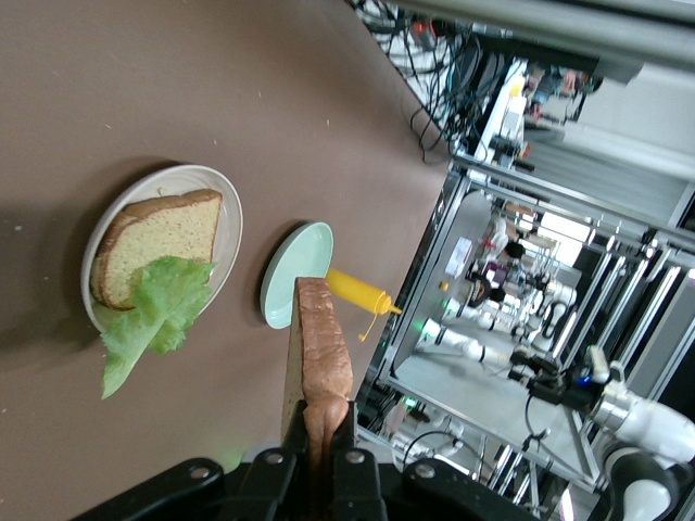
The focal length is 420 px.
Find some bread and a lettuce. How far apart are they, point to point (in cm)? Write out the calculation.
Bread: at (150, 230), depth ≈ 39.3 cm
Lettuce: at (169, 290), depth ≈ 42.7 cm
Gap across the image ≈ 5.8 cm
Depth gap = 42.7 - 39.3 = 3.4 cm
Total distance = √(gap across the image² + depth gap²) = √(5.8² + 3.4²) = 6.7 cm
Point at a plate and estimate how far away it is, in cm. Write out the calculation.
Position in the image: (302, 255)
Edge pixels: (263, 314), (327, 226)
Span in pixels = √((327 - 263)² + (314 - 226)²) = 109 px
Real span ≈ 19.6 cm
Depth = focal length × real span / span in pixels = 420 × 19.6 / 109 = 75.5 cm
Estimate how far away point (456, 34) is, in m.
0.887
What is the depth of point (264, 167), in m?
0.562
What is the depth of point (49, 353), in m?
0.382
